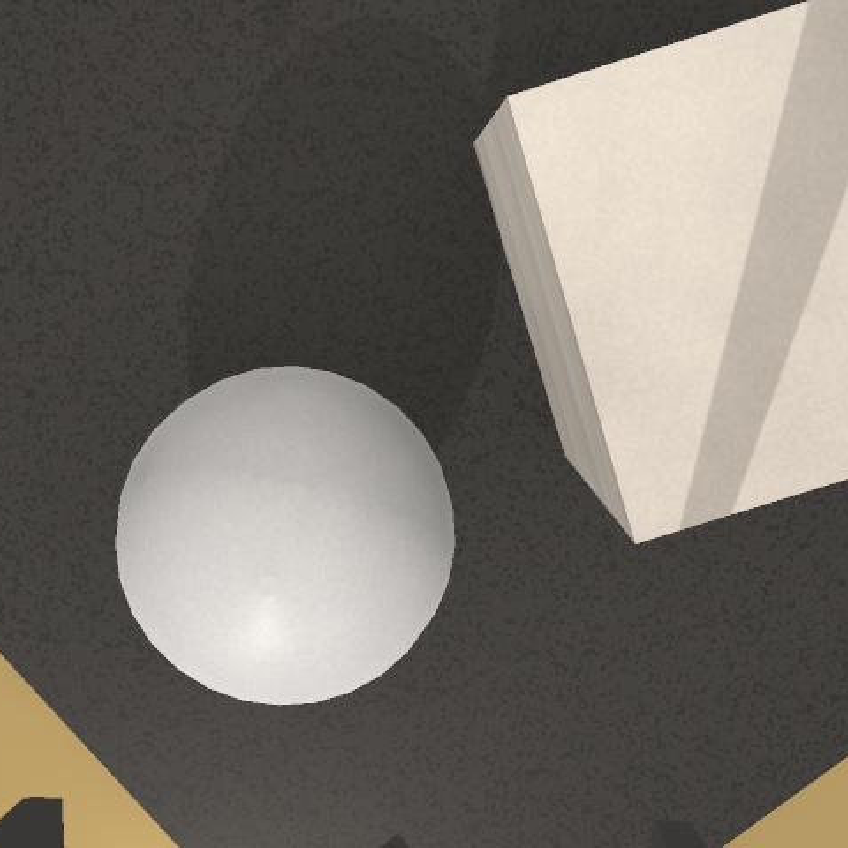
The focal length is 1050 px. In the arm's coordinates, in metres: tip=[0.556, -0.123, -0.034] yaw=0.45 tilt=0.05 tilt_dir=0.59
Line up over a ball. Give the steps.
Ball: at (285, 536)
Where the gripper would land: (366, 678)
Gap right in the image ≈ -0.012 m
Gap up in the image ≈ 0.031 m
Image right, in the arm's axes = (cos(yaw), sin(yaw)) = (cos(0.45), sin(0.45)) = (0.900, 0.435)
Image up, in the arm's axes = (-sin(yaw), cos(yaw)) = (-0.435, 0.900)
Move = gap right × image right + gap up × image up = -0.012 × (0.900, 0.435) + 0.031 × (-0.435, 0.900) = (-0.024, 0.023) m
Goal = tip + move = (0.556, -0.123) + (-0.024, 0.023) = (0.532, -0.100) m
Length of the move = √((-0.024)² + 0.023²) = 0.033 m
Lined up already (within 0.02 m)? 0.033 ≥ 0.02, so no
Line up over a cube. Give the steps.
Cube: at (757, 253)
Where the gripper would land: (366, 678)
Gap right in the image ≈ 0.052 m
Gap up in the image ≈ 0.073 m
Image right, in the arm's axes = (cos(yaw), sin(yaw)) = (cos(0.45), sin(0.45)) = (0.900, 0.435)
Image up, in the arm's axes = (-sin(yaw), cos(yaw)) = (-0.435, 0.900)
Move = gap right × image right + gap up × image up = 0.052 × (0.900, 0.435) + 0.073 × (-0.435, 0.900) = (0.015, 0.088) m
Goal = tip + move = (0.556, -0.123) + (0.015, 0.088) = (0.571, -0.035) m
Length of the move = √(0.015² + 0.088²) = 0.089 m
Lined up already (within 0.02 m)? 0.089 ≥ 0.02, so no
